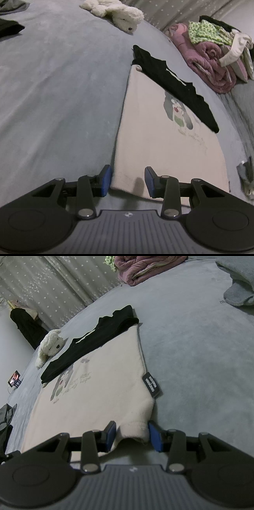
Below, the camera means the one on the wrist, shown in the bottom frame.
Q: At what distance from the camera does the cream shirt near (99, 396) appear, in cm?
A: Approx. 23cm.
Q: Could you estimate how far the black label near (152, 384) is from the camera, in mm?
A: Approx. 179mm.
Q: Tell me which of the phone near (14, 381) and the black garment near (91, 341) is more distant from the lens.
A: The phone.
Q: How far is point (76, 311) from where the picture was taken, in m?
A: Approx. 2.29m.
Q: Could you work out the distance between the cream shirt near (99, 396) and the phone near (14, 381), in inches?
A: Approx. 53in.
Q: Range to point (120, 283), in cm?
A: Approx. 207cm.
